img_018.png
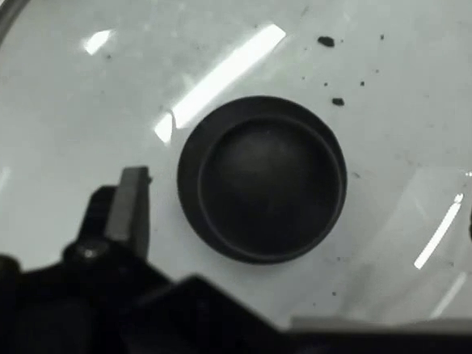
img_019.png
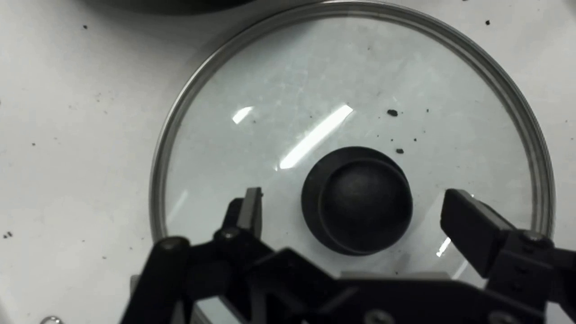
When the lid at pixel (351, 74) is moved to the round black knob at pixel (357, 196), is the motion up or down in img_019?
down
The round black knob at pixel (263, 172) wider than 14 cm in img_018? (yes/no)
no
